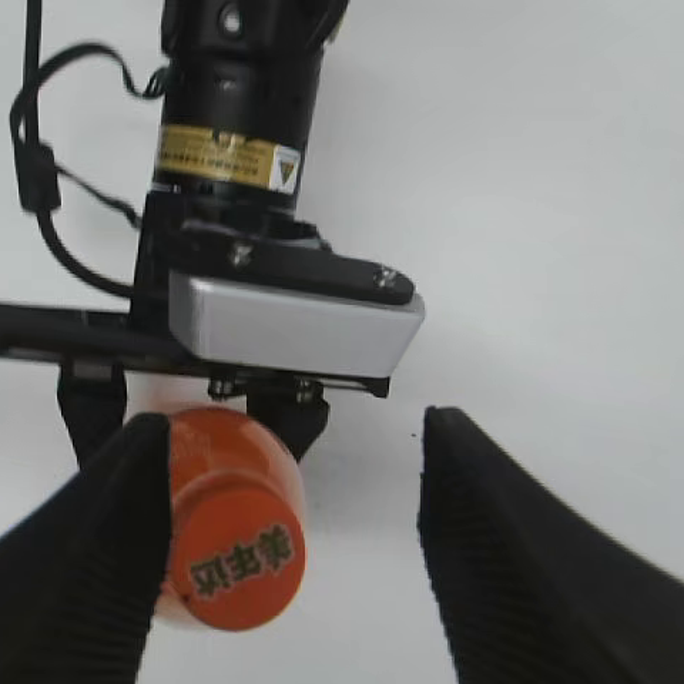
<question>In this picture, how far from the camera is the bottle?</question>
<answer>Around 14.2 cm</answer>
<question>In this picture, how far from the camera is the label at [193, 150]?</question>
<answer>Around 23.7 cm</answer>
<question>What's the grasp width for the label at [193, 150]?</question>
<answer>Around 1.6 cm</answer>
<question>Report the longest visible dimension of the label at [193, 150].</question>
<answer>Around 5.0 cm</answer>
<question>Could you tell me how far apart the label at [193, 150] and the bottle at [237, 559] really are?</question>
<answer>Around 14.4 cm</answer>
